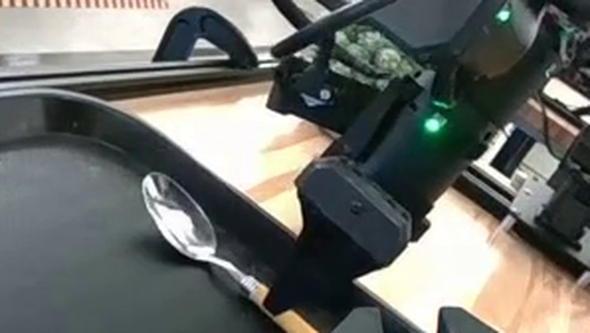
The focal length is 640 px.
At what distance from the camera does the spot at pixel (96,294) appear? Tell me briefly.
33.5 cm from the camera.
Which has the larger depth value, the spot at pixel (54,296) or the spot at pixel (139,201)? Answer in a sentence.
The spot at pixel (139,201) is the farther one.
Distance of the spot at pixel (412,238) from the lens? Tell me briefly.
Looks like 33.7 cm.
Camera distance of the spot at pixel (92,125)? Answer in a sentence.
The camera is 45.6 cm from the spot at pixel (92,125).
camera to the spot at pixel (226,82) distance pls
Answer in a sentence.
Its depth is about 67.4 cm.
What's the camera's distance to the spot at pixel (490,117)? Tell me briefly.
31.7 cm, roughly.
Work out how far the spot at pixel (96,294) is from the spot at pixel (139,201). Answer in a sentence.
That's roughly 9.9 cm.
